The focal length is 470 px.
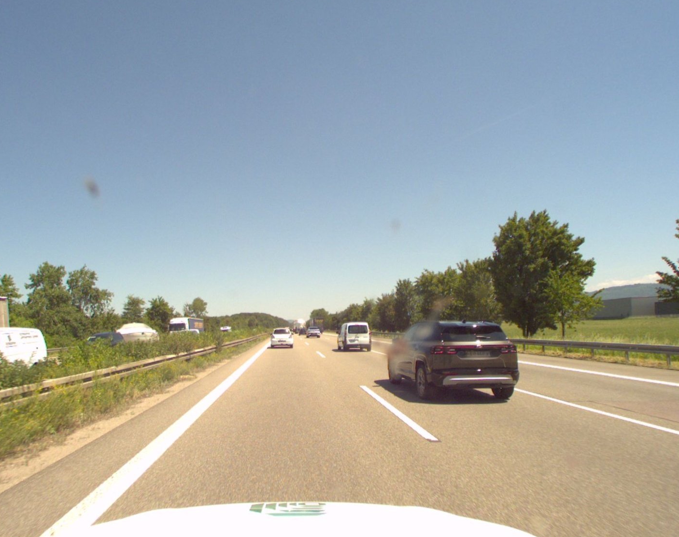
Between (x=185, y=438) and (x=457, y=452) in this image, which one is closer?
(x=457, y=452)

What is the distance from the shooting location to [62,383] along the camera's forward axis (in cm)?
669

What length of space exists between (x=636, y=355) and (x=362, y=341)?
511 inches

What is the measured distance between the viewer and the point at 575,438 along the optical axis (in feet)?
21.1

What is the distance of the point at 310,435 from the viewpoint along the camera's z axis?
20.7 ft

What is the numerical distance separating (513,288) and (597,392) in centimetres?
2630

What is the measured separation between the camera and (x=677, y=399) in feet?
32.5

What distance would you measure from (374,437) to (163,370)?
8.48 metres

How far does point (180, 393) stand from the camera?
10572 mm

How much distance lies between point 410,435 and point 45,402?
17.4 feet

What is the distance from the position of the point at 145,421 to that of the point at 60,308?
2080 inches

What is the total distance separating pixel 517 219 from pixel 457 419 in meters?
34.6

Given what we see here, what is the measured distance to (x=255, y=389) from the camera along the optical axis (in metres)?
11.2

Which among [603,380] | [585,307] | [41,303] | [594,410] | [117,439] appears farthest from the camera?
[41,303]

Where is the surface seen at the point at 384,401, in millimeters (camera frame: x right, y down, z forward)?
(856, 2681, 9427)

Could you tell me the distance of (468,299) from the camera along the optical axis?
158 feet

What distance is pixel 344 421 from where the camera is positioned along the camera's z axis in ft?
24.2

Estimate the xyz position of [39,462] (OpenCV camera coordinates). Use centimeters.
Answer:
(-353, 223, 488)

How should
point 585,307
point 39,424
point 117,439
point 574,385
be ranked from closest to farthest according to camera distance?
point 39,424 → point 117,439 → point 574,385 → point 585,307

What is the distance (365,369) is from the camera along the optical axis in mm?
16709

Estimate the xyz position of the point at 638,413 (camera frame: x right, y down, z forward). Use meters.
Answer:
(4.98, 2.45, 8.41)

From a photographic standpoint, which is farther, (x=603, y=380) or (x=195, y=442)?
(x=603, y=380)

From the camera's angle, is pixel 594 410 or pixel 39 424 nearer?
pixel 39 424
